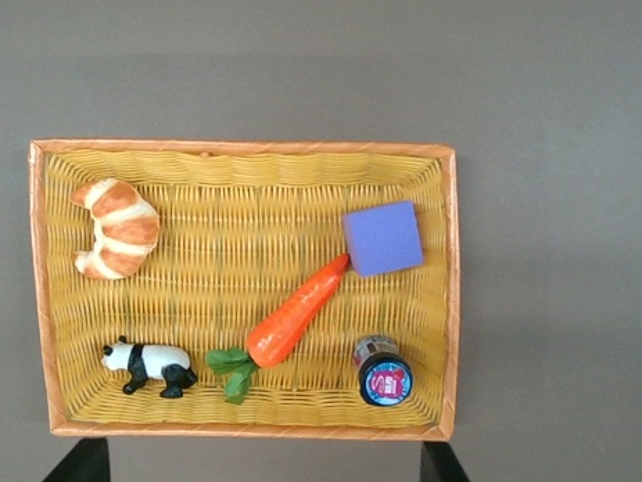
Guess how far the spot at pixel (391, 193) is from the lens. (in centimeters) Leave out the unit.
56.1
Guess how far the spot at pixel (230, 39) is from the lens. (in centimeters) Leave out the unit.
55.1
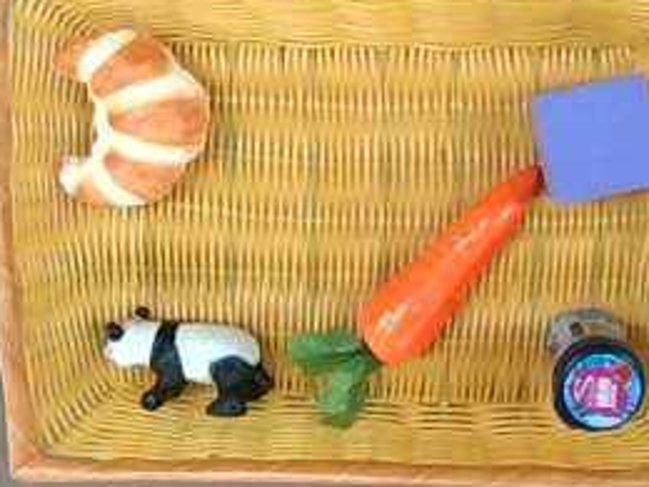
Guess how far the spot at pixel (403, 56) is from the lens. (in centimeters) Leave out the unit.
57.0
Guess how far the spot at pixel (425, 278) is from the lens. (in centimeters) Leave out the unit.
54.8
